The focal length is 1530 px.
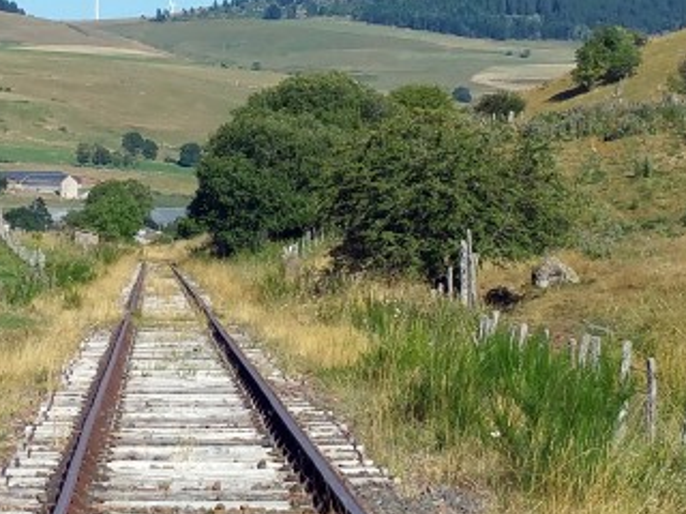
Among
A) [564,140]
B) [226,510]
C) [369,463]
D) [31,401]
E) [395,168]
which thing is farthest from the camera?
[564,140]

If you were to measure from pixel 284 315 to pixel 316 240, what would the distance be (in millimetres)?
20613

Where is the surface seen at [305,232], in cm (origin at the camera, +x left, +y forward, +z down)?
(132, 5366, -86)

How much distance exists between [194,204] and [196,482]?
181 ft

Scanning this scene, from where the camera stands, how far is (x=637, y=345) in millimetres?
19326

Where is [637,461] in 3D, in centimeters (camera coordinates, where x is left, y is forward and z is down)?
(-187, 980, 130)

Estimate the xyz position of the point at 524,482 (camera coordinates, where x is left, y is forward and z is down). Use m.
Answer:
(-1.18, 10.01, 1.48)

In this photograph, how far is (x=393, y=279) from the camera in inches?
1048

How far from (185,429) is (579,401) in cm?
385

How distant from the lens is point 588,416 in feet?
34.9

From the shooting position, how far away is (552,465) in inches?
385

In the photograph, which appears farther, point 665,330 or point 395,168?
point 395,168

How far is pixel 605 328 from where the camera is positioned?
21.5m

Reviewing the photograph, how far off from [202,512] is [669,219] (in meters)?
41.1

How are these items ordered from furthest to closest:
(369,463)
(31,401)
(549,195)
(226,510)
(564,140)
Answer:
(564,140) → (549,195) → (31,401) → (369,463) → (226,510)

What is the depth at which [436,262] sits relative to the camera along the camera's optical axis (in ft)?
87.8

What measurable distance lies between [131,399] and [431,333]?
137 inches

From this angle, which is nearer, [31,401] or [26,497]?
[26,497]

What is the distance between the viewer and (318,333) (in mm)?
20860

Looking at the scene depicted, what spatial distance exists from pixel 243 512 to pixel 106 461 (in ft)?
7.16

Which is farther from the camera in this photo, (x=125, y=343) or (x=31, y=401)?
(x=125, y=343)

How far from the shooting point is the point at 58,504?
880cm

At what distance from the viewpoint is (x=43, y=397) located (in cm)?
1547
